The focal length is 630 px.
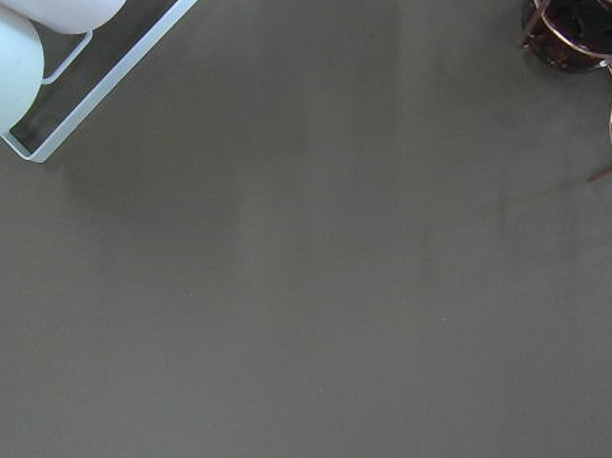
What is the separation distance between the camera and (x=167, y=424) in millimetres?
395

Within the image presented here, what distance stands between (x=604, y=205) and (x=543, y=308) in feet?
0.233

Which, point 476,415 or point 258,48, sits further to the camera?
point 258,48

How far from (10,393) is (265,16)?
0.287 m

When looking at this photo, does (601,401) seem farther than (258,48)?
No

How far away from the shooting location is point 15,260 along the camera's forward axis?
41.4 centimetres

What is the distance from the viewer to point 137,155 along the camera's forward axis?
406 millimetres

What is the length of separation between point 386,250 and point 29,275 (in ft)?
0.744

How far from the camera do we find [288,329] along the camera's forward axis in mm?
387

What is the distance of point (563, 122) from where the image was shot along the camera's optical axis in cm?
37.1

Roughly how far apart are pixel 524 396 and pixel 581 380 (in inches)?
1.37

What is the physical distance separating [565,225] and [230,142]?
0.210 metres

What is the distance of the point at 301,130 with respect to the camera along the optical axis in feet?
1.288

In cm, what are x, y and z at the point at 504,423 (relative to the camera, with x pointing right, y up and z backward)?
(11.8, -11.6, -36.6)

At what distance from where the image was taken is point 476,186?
1.234ft

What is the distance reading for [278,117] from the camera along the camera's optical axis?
39.5 centimetres

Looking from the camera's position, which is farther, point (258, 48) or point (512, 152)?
point (258, 48)

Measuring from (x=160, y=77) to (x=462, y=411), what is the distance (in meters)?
0.277

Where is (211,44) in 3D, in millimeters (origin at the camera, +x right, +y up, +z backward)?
(-59, 115, -404)

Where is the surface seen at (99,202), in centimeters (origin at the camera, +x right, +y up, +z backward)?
(-12.9, 1.6, -40.8)

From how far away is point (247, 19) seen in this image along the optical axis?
0.401m
